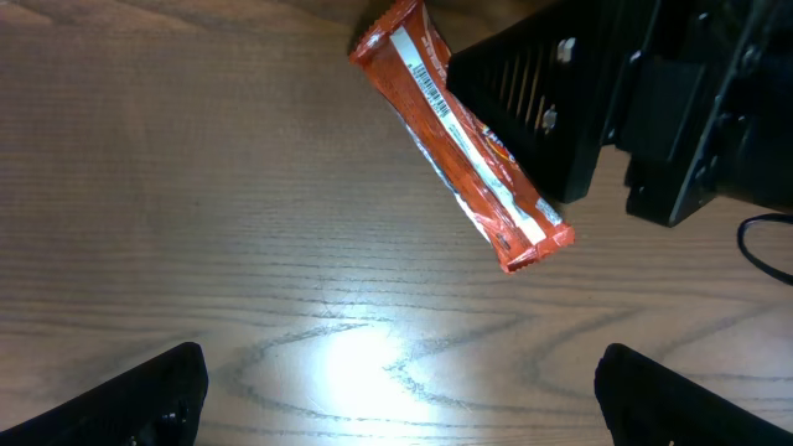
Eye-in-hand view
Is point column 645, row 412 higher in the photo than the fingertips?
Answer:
no
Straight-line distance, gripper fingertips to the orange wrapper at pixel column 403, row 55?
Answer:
roughly 0.181 m
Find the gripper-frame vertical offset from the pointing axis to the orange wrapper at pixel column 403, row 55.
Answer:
up: 0.058 m
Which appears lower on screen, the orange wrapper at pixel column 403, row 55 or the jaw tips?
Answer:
the jaw tips
